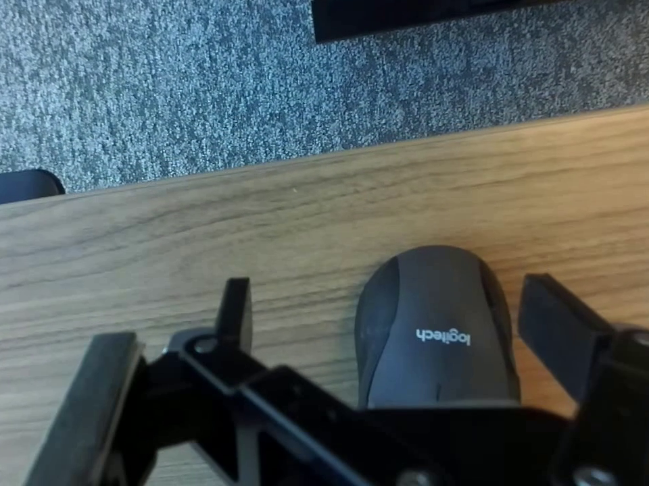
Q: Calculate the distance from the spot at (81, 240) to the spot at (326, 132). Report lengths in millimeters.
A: roughly 743 millimeters
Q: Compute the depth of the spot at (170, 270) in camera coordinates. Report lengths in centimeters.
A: 24.0 centimeters or so.
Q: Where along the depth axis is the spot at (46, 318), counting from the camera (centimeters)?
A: Close to 24.9 centimeters.
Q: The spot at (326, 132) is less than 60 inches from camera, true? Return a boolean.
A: true
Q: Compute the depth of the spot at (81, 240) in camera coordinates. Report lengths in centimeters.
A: 24.2 centimeters.
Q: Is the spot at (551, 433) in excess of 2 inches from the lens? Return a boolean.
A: true
